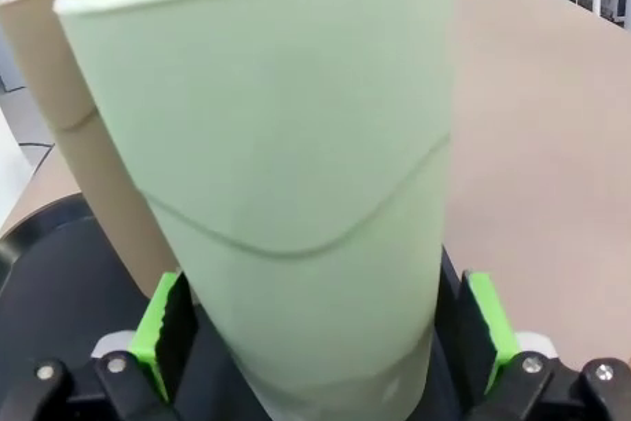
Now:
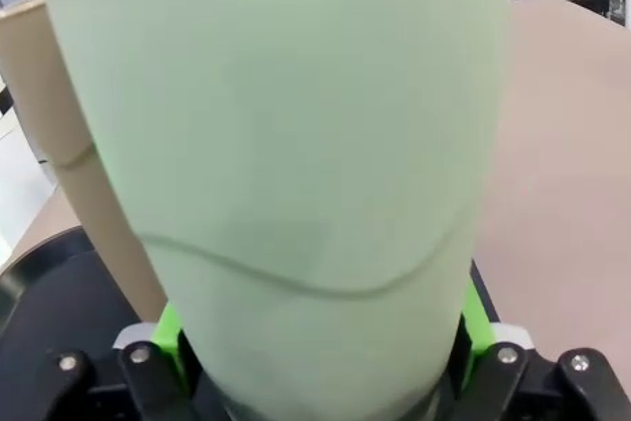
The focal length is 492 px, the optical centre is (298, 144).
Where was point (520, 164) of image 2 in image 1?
[473, 132]
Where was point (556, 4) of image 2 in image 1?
out of view
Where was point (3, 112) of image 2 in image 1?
out of view
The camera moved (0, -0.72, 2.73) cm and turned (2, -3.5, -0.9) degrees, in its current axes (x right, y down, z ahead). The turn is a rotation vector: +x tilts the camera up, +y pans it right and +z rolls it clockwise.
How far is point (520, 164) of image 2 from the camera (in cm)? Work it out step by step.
In image 1: (473, 132)
Lens distortion: too large to triangulate
Depth ≈ 28.6 cm
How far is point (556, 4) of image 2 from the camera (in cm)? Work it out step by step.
In image 1: out of view, so can't triangulate
Depth ≈ 57.6 cm
